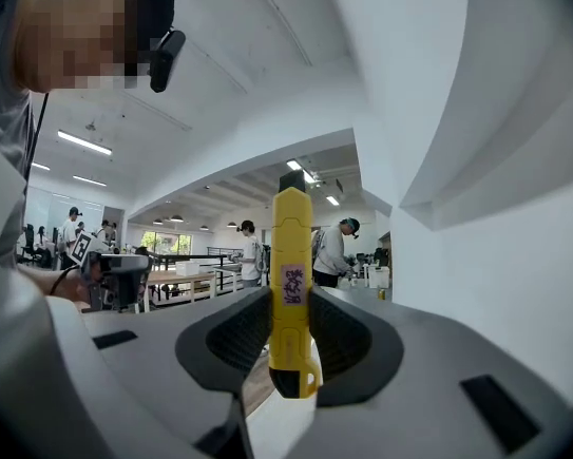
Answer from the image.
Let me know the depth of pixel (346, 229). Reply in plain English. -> In camera coordinates, pixel (346, 229) has a depth of 2.06 m.
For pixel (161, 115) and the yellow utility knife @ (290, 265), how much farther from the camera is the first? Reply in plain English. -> Seen from the camera, pixel (161, 115) lies further off than the yellow utility knife @ (290, 265) by about 1.78 m.
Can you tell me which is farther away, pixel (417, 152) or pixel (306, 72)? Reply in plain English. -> Of pixel (417, 152) and pixel (306, 72), the one farther from the camera is pixel (306, 72).
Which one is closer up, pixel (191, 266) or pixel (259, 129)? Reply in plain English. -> Between pixel (191, 266) and pixel (259, 129), the lens is nearest to pixel (259, 129).
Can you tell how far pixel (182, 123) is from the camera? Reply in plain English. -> Measured from the camera, pixel (182, 123) is 2.24 m away.
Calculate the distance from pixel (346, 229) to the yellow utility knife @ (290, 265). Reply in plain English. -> The vector from pixel (346, 229) to the yellow utility knife @ (290, 265) has a length of 2.11 m.
